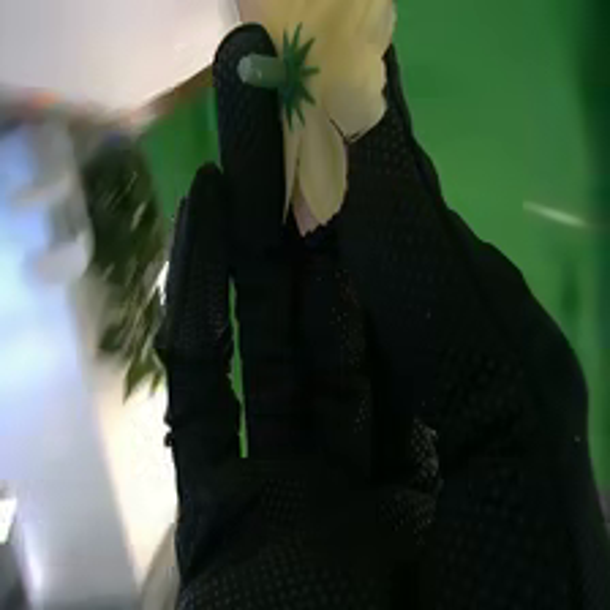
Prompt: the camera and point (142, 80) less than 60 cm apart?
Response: yes

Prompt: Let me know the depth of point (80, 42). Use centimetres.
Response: 20.1 cm

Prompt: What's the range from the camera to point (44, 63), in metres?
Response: 0.201 m

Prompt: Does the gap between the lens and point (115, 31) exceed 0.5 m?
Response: no

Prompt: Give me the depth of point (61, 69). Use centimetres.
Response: 21.1 cm

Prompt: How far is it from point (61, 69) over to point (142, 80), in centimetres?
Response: 6.1 cm

